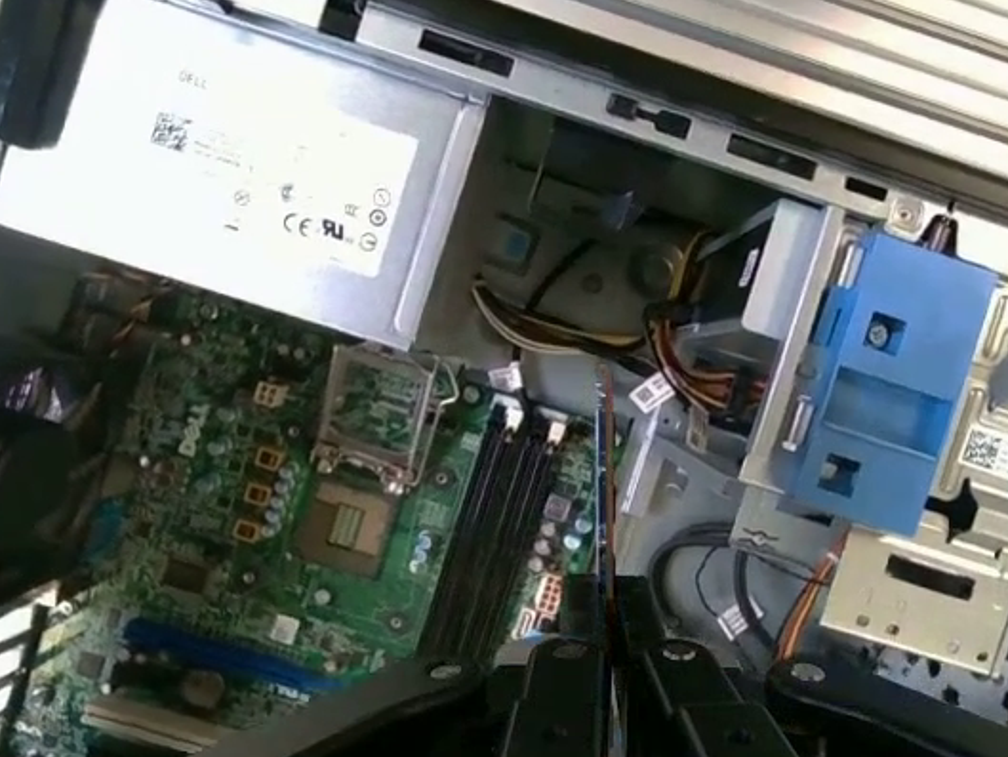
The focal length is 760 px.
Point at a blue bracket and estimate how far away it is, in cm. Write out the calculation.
Pixel: (898, 332)
Edges: (836, 513), (927, 250)
Size in pixels = √((927 - 836)² + (513 - 250)²) = 278 px
Physical size ≈ 8.1 cm
Distance = focal length · physical size / size in pixels = 760 · 8.1 / 278 = 22.1 cm
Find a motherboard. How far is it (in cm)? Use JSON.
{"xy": [330, 510], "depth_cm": 36.5}
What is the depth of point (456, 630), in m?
0.37
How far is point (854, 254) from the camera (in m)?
0.22
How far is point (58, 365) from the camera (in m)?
0.26
